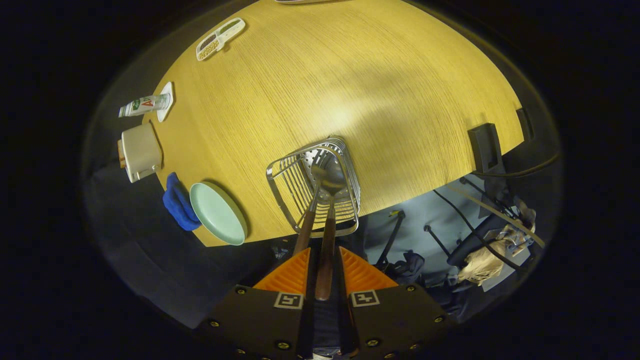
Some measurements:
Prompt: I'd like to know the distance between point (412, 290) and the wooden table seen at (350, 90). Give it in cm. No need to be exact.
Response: 22 cm

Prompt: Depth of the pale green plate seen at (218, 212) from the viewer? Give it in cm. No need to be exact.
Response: 35 cm

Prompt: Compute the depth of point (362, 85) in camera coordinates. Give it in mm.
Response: 156 mm

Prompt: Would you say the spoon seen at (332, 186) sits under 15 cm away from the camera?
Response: No

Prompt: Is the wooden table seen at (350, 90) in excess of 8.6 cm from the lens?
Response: Yes

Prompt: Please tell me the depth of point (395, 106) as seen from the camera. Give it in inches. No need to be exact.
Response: 6 in

